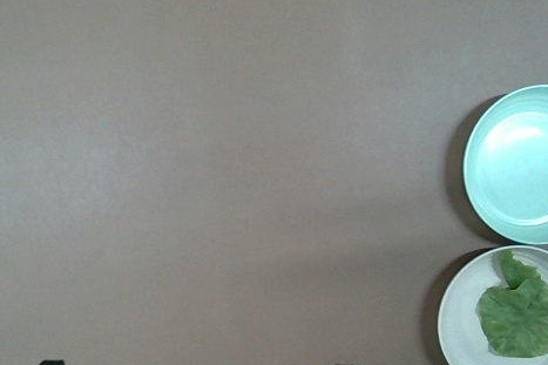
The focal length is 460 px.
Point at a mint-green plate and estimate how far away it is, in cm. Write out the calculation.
Position in the image: (532, 166)
Endpoints: (532, 87), (532, 243)
Span in pixels = 243 - 87 = 156 px
Real span ≈ 19.5 cm
Distance from the camera = focal length × real span / span in pixels = 460 × 19.5 / 156 = 57.5 cm
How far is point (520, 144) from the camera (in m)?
0.576
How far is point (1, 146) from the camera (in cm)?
56.6
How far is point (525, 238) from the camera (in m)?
0.573
